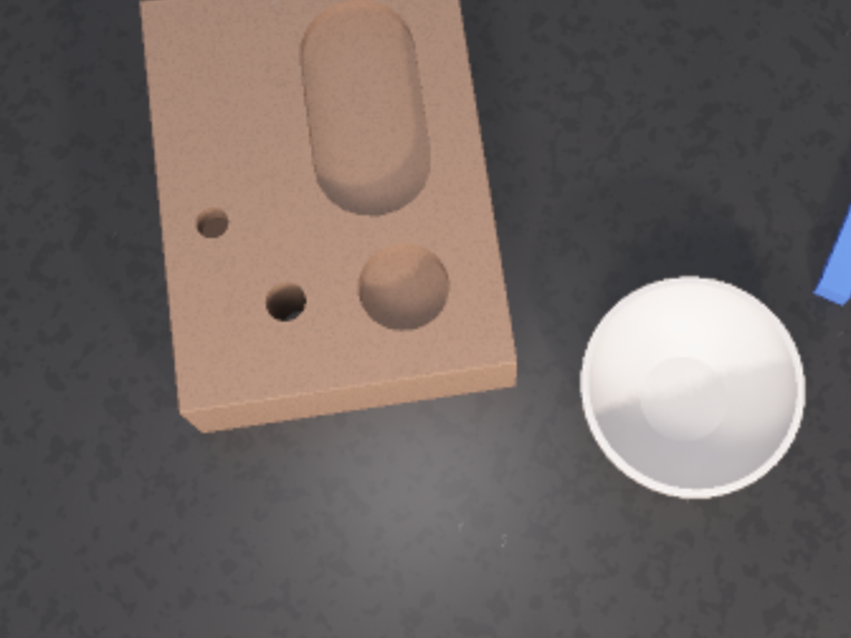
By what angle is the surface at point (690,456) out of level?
31 deg
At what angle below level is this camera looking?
76 deg
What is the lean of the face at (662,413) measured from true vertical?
89 deg
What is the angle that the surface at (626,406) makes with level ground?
30 deg
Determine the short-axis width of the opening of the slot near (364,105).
2 inches
